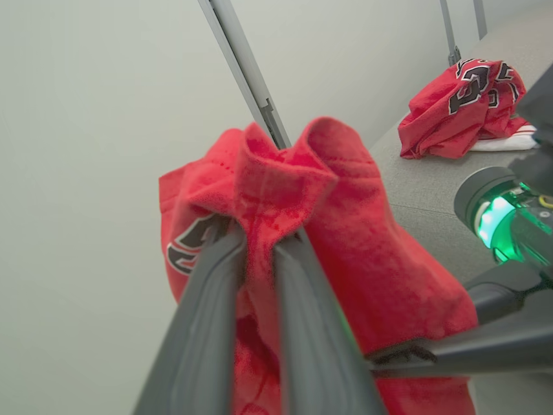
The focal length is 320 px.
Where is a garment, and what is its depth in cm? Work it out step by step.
Position in the image: (462, 109)
Edge pixels: (442, 73), (473, 145)
Span in the image = sqrt((473 - 442)^2 + (145 - 73)^2) = 78 px
Actual span: about 11.9 cm
Depth = focal length * actual span / span in the image = 320 * 11.9 / 78 = 48.8 cm
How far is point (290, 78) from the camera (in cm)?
85.8
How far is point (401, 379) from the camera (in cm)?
12.2
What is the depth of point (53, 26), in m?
0.515
